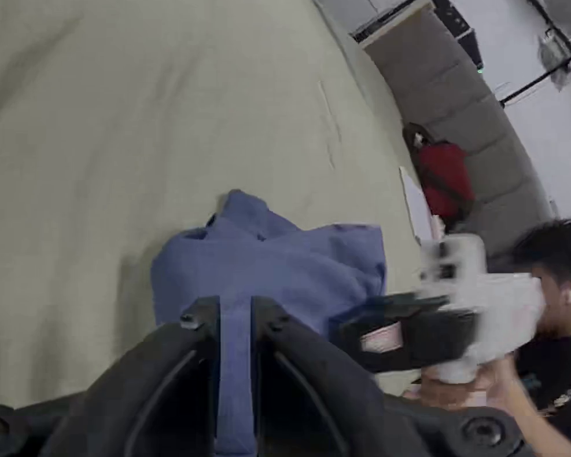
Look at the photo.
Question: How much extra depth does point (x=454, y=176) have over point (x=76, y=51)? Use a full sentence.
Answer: Behind point (x=76, y=51), at a greater camera distance, sits point (x=454, y=176), by 28.0 inches.

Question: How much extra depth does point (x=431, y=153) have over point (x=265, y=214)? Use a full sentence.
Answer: Behind point (x=265, y=214), at a greater camera distance, sits point (x=431, y=153), by 26.6 inches.

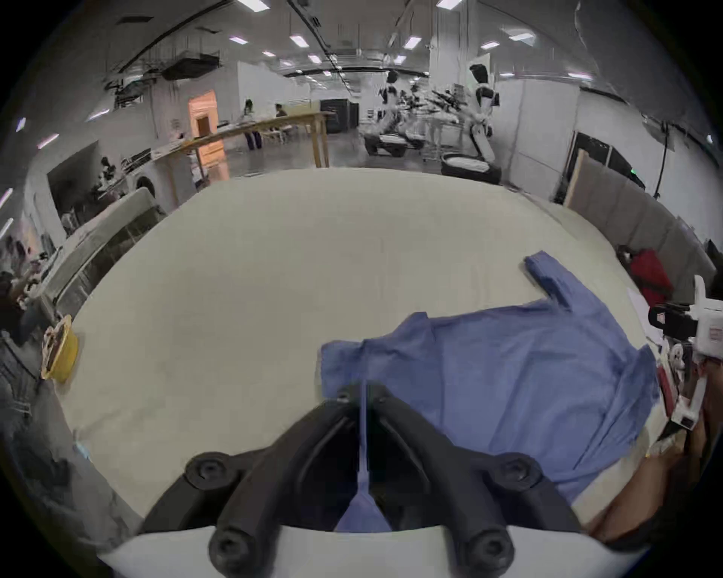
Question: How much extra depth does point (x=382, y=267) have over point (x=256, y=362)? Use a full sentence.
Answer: Behind point (x=256, y=362), at a greater camera distance, sits point (x=382, y=267), by 4.9 inches.

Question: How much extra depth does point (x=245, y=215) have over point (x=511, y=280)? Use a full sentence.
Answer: Behind point (x=511, y=280), at a greater camera distance, sits point (x=245, y=215), by 7.1 inches.

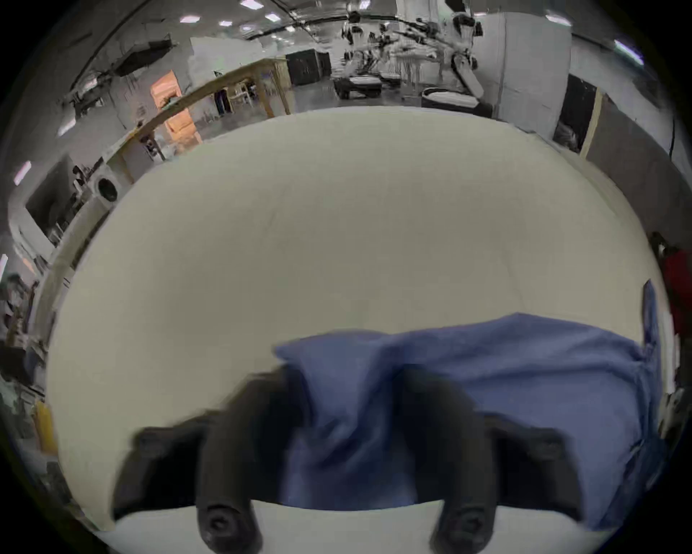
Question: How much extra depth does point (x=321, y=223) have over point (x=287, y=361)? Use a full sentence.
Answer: Behind point (x=287, y=361), at a greater camera distance, sits point (x=321, y=223), by 2.7 inches.

